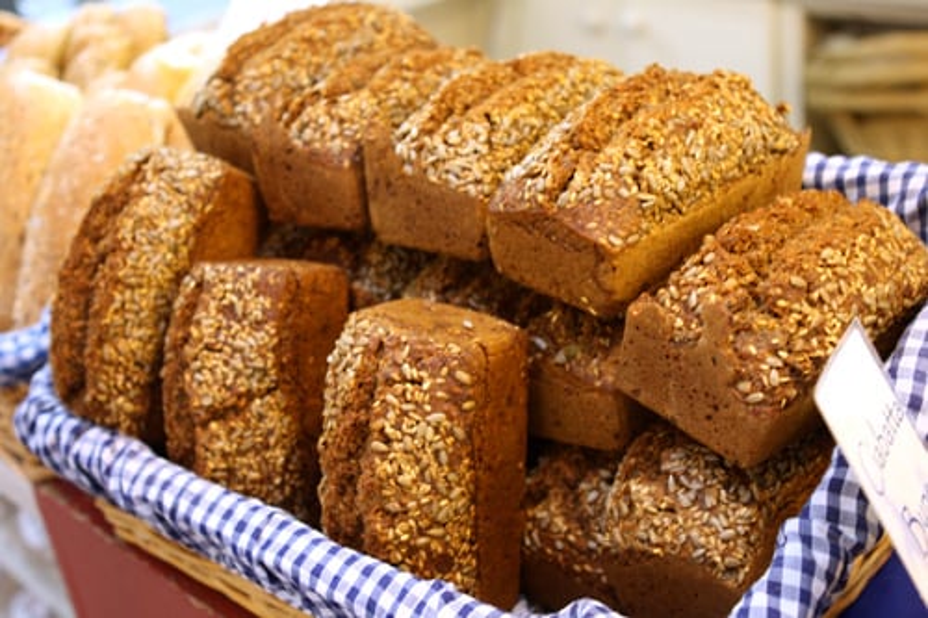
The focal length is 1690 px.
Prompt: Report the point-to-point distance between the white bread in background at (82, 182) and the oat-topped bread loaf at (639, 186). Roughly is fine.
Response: 0.47m.

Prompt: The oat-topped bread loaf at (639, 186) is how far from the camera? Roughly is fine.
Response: 0.91m.

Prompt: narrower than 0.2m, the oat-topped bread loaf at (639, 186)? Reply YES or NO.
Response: YES.

